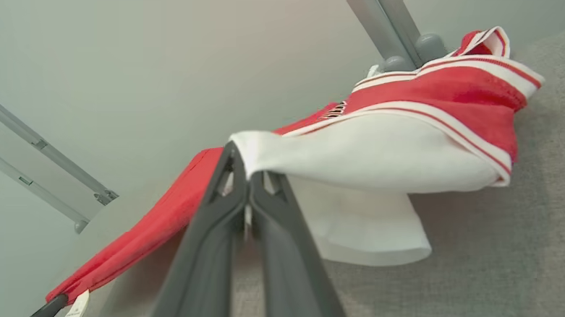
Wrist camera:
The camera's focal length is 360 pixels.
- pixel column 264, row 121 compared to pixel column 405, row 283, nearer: Pixel column 405, row 283
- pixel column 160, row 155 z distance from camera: 36.5 inches
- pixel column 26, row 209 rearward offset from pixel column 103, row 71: 7.0 inches
